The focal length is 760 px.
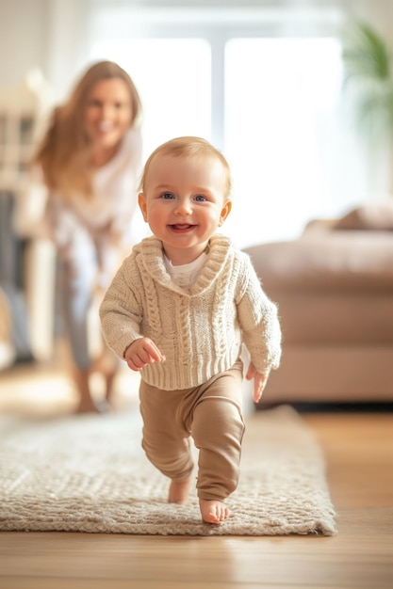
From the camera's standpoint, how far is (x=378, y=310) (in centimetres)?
204

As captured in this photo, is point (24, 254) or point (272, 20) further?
point (272, 20)

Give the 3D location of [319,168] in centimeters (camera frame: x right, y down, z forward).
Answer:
(71, -73, 438)

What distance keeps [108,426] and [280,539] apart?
3.31 ft

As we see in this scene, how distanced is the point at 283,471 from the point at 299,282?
0.75 metres

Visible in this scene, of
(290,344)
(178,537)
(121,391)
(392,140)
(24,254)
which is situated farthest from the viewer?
(392,140)

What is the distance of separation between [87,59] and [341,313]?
2907mm

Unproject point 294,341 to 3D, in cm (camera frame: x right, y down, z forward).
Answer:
(27, 13, 206)

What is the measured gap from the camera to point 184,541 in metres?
1.01

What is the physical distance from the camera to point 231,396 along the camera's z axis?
43.0 inches

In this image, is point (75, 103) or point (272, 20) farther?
point (272, 20)

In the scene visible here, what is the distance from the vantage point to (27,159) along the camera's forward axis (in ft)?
12.3

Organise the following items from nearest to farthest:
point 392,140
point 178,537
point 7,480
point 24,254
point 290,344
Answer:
point 178,537, point 7,480, point 290,344, point 24,254, point 392,140

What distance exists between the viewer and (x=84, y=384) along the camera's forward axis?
87.4 inches

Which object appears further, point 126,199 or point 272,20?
point 272,20

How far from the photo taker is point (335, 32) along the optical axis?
170 inches

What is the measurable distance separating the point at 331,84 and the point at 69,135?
8.40 ft

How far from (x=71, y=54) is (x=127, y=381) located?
2223 millimetres

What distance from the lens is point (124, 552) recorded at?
0.96 m

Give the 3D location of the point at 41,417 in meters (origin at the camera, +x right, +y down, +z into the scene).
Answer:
(-0.43, 0.35, 2.13)

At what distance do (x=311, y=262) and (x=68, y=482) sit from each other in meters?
0.99

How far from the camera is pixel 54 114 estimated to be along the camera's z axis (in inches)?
89.0

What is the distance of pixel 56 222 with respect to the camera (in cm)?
220
